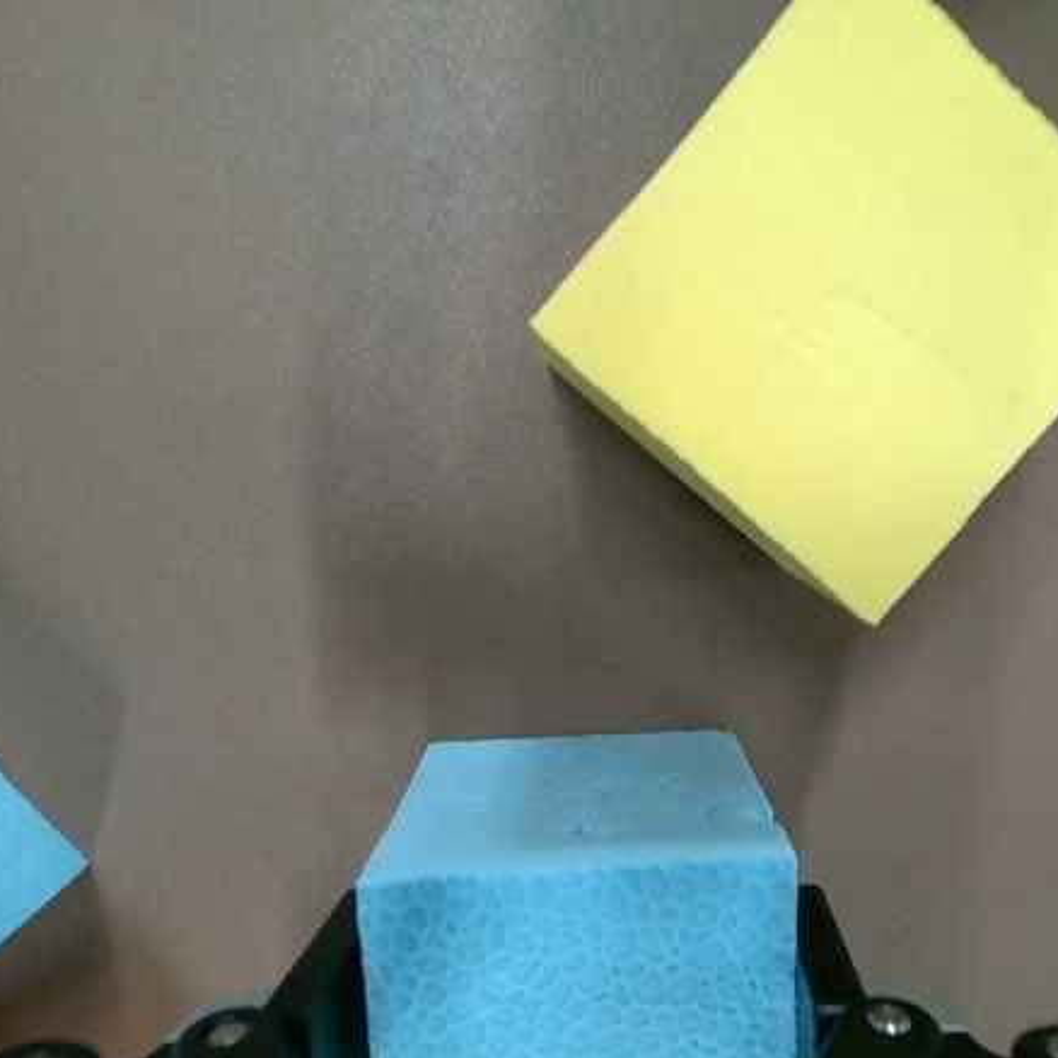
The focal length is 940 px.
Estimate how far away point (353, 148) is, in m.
0.166
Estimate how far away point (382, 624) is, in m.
0.179
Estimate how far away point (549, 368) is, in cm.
17.3
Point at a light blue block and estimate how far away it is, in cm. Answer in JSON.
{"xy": [578, 899], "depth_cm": 12.0}
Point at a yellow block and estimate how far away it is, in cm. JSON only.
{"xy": [873, 271], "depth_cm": 11.6}
